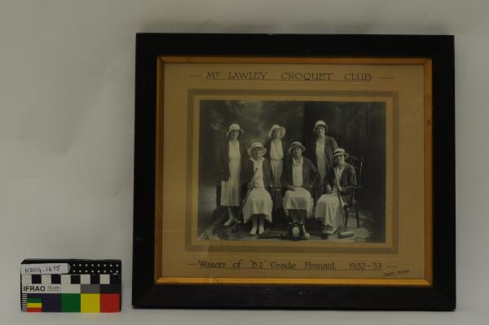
**Question:** I'd like the distance from the camera to point (338, 217).
**Answer:** 31.7 in.

**Question:** How much is the distance from the black wooden frame at pixel (296, 292) to the black and white photograph at pixel (292, 171)?
**Answer:** 4.9 in.

**Question:** distance from camera to the framed photograph at pixel (294, 173)?
**Answer:** 31.8 in.

**Question:** Distance of point (116, 11) from the lens?
**Answer:** 32.2 in.

**Question:** Estimate how far from the lens the black wooden frame at pixel (296, 292) is.
**Answer:** 31.2 in.

**Question:** I'd like the distance from the camera to the black and white photograph at pixel (292, 171).
**Answer:** 31.8 in.

**Question:** Give me the direct distance from the framed photograph at pixel (294, 173) to point (191, 250).
**Answer:** 5.3 in.

**Question:** How far is point (191, 250) from where the picture was taken?
**Answer:** 31.7 in.

